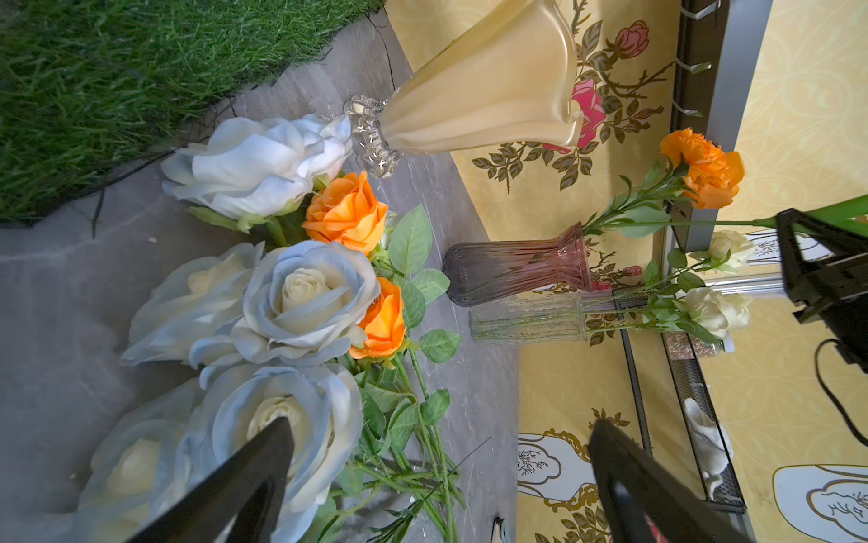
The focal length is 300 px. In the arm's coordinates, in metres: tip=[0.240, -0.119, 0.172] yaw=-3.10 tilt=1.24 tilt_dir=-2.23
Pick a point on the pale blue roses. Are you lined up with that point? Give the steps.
Pale blue roses: at (301, 291)
Spot straight below the gripper: (238, 416)
Error right in the picture ≈ 0.013 m
Error up in the picture ≈ 0.057 m
Picture right, in the arm's axes = (cos(yaw), sin(yaw)) = (cos(-3.10), sin(-3.10)) = (-0.999, -0.042)
Picture up, in the arm's axes = (-sin(yaw), cos(yaw)) = (0.042, -0.999)
Move = error right × picture right + error up × picture up = 0.013 × (-0.999, -0.042) + 0.057 × (0.042, -0.999) = (-0.011, -0.057) m
New position = tip + move = (0.240, -0.119) + (-0.011, -0.057) = (0.229, -0.176) m
Distance to move = √((-0.011)² + (-0.057)²) = 0.058 m
Lined up (within 0.02 m)? 0.058 ≥ 0.02, so no
